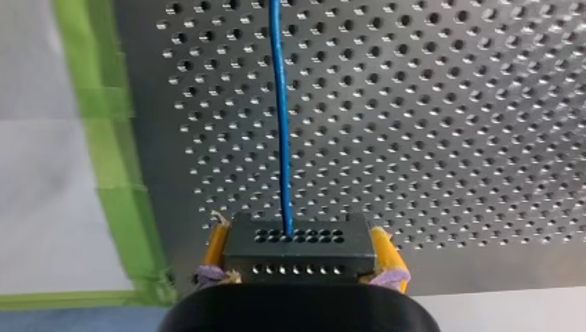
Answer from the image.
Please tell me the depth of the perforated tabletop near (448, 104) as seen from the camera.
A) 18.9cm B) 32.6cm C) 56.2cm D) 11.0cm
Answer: B)
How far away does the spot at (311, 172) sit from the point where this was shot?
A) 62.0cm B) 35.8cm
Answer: B)
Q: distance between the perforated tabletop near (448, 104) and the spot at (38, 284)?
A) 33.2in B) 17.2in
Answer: B)
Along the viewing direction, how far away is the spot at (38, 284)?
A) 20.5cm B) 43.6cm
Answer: B)
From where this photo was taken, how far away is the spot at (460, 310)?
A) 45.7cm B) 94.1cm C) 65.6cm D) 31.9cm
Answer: A)
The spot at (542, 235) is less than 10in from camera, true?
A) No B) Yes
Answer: A)
